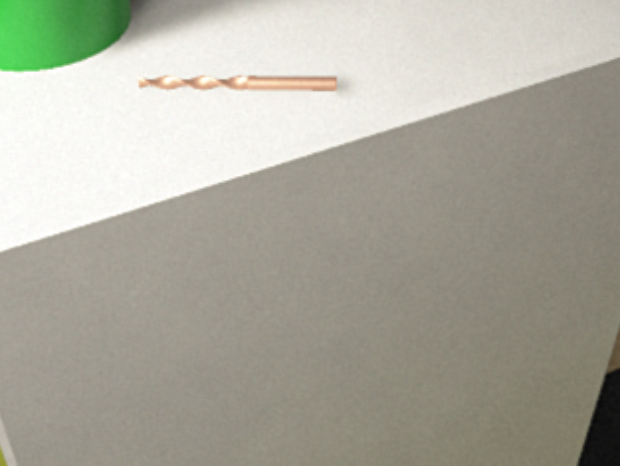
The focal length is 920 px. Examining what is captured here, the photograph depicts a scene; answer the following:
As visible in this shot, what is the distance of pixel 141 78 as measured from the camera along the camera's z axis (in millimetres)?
345

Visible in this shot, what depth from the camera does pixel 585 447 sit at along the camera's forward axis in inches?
32.28

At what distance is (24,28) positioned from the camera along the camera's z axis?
34.5 cm

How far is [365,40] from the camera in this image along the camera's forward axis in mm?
374

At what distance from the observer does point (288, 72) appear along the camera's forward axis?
35.7cm

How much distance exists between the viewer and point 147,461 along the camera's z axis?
0.387 metres

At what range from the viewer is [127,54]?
0.367 m
